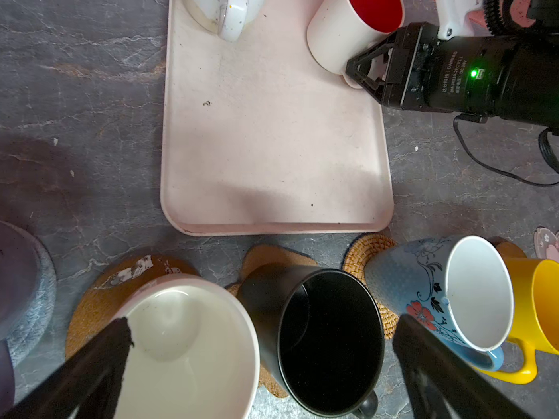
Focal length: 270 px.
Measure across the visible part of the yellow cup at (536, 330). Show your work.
Actual span: about 11.3 cm
Endpoints: (527, 382), (550, 260)
Apparent span = sqrt((550 - 527)^2 + (382 - 260)^2) = 124 px
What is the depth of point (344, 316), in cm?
21.7
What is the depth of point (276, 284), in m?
0.193
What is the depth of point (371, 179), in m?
0.341
